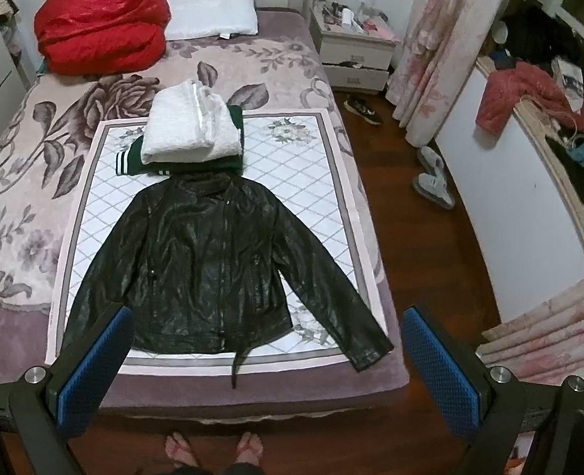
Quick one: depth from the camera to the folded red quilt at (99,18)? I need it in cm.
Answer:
roughly 107.4 cm
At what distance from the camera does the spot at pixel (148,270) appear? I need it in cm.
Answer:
roughly 88.3 cm
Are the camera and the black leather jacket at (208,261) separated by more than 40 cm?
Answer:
yes
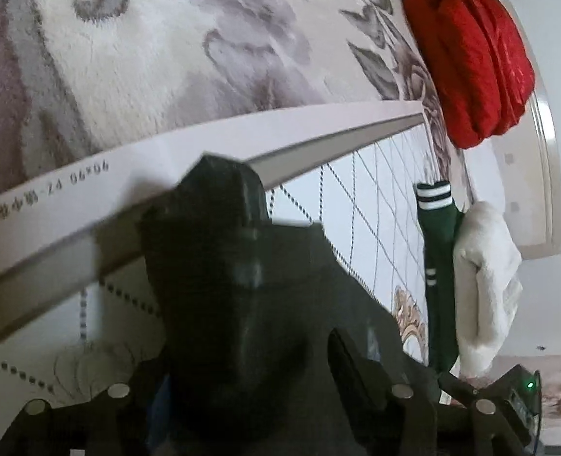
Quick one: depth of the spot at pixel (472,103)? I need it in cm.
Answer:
roughly 90.9 cm
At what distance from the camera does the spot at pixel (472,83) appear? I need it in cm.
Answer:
roughly 84.9 cm
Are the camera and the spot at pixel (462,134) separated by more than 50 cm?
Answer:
yes
